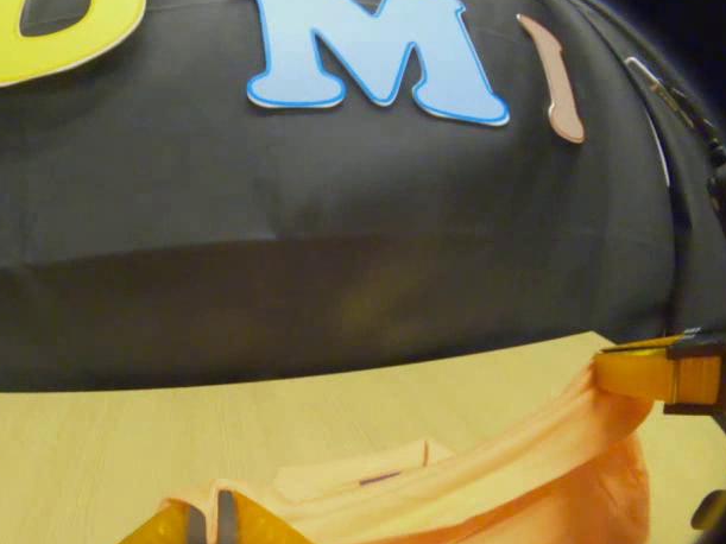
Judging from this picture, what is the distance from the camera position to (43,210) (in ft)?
0.958

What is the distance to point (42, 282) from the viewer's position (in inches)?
11.73

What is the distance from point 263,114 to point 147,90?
0.426ft

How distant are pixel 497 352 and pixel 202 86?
1.774 feet

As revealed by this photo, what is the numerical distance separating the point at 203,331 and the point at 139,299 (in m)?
0.082

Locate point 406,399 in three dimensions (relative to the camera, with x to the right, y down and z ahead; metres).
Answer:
(0.056, 0.151, 0.395)

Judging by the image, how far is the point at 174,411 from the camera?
0.315 meters

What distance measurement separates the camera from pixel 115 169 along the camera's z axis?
32.2 cm

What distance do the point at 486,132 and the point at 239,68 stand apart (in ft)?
1.095

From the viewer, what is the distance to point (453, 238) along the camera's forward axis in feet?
1.642

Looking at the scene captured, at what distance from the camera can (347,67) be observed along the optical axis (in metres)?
0.409

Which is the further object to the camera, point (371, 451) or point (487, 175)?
point (487, 175)

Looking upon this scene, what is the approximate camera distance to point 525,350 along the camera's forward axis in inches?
21.72

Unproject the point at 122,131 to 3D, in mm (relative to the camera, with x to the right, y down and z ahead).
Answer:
(-231, -183, 321)

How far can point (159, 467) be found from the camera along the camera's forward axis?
237 mm

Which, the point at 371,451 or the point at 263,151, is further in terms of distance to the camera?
the point at 263,151

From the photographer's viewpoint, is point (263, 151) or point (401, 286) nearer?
point (263, 151)

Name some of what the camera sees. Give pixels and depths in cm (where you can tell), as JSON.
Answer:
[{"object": "pale wooden table", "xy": [6, 508], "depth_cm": 13.3}, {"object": "orange shirt", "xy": [493, 530]}]
